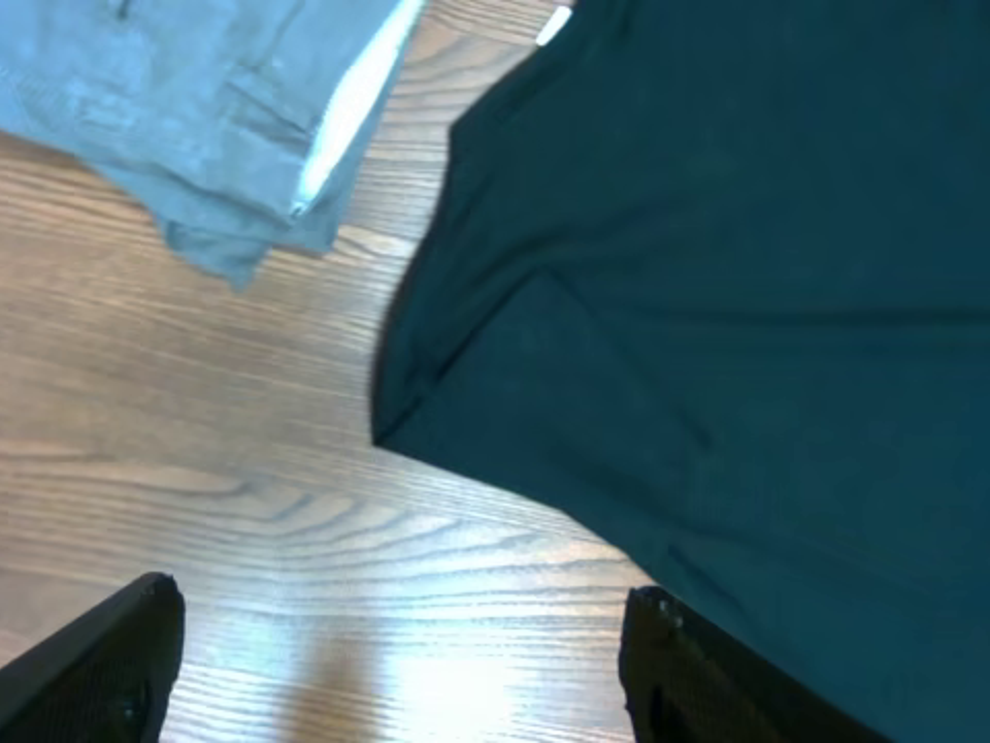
Which way should the wrist camera pan, left or right, to push the grey garment seen at x=178, y=89 out of the image soonest?

Right

Should a rope on the black garment seen at x=722, y=347 be pulled leftwards to centre it in the frame?

Yes

Scanning the photo from its left edge to its right, does the centre come after or before the black garment seen at x=722, y=347?

Before

